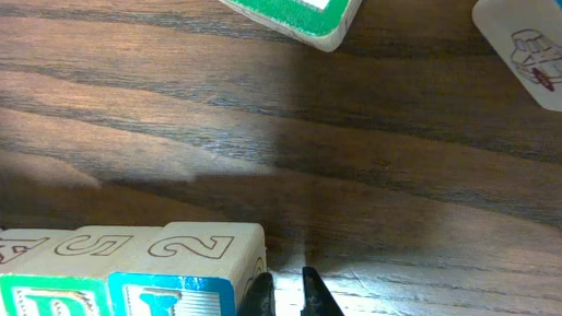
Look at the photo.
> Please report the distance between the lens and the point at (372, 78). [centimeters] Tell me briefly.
The point at (372, 78) lies at roughly 8.8 centimeters from the camera.
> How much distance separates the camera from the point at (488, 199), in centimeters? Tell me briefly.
From the viewpoint of this photo, the point at (488, 199) is 9.0 centimeters away.
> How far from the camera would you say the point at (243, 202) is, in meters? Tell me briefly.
From where the picture was taken, the point at (243, 202) is about 0.101 meters away.
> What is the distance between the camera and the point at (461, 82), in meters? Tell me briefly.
The distance from the camera to the point at (461, 82) is 0.085 meters.
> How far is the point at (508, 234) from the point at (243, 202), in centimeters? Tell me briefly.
As the crow flies, the point at (508, 234) to the point at (243, 202) is 7.0 centimeters.
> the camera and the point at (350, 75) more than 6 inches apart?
No
